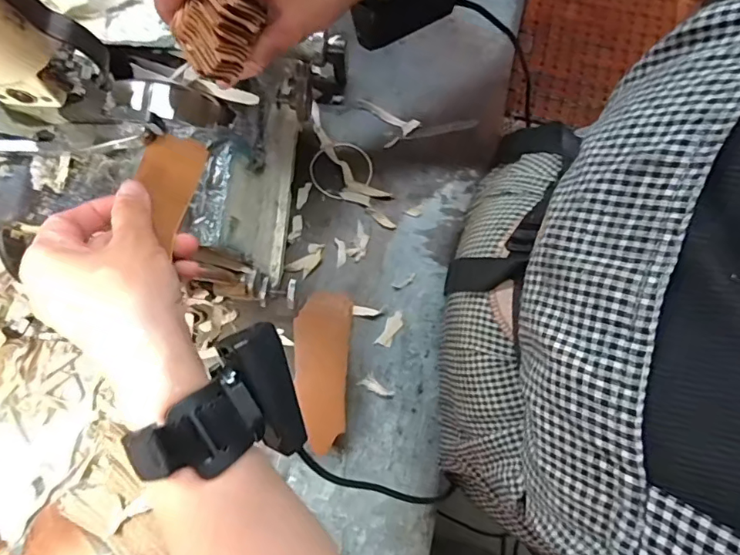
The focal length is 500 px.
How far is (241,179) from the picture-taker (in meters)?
0.35

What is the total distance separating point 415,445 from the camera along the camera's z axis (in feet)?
1.36

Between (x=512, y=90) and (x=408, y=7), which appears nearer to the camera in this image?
(x=408, y=7)

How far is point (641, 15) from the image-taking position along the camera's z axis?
26.50 inches

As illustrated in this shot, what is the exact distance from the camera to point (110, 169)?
12.31 inches

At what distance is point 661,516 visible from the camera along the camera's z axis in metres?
0.16

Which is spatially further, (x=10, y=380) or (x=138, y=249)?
(x=10, y=380)

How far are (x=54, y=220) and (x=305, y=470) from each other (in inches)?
10.37

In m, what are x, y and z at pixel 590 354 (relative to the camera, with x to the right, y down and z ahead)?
(0.084, 0.030, 0.192)

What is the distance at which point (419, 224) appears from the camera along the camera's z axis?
1.489ft

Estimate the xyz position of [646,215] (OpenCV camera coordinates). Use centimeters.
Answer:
(10.6, -2.4, 19.2)

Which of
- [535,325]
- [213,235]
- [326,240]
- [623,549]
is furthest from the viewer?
[326,240]

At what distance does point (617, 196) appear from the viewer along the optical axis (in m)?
0.20

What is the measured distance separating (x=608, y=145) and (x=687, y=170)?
0.123 ft

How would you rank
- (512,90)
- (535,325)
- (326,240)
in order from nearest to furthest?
(535,325), (326,240), (512,90)

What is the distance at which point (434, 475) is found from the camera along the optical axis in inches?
16.14

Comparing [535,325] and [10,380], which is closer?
[535,325]

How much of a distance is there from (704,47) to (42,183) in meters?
0.36

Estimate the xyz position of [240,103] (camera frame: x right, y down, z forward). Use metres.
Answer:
(-0.088, -0.118, 0.341)

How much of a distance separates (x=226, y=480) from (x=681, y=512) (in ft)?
0.57

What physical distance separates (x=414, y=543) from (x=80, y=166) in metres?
0.37

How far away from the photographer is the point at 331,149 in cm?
46.4

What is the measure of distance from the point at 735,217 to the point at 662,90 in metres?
0.06
